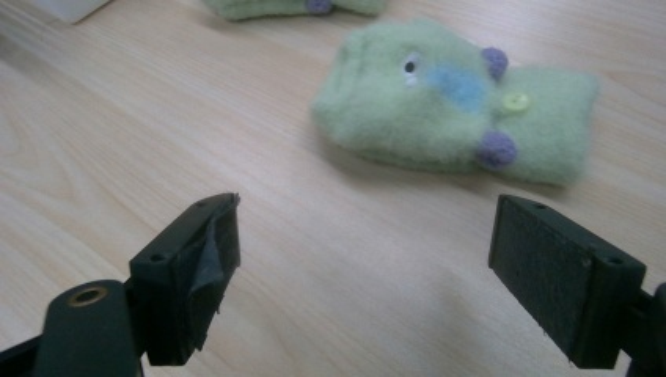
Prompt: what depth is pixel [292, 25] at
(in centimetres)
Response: 20.5

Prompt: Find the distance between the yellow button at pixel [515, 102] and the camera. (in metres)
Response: 0.148

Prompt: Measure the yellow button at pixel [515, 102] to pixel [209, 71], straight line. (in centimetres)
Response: 15.7

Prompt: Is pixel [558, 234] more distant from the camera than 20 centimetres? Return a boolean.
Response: false

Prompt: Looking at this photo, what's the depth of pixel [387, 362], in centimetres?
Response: 11.5

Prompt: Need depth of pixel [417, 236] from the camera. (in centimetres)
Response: 13.6

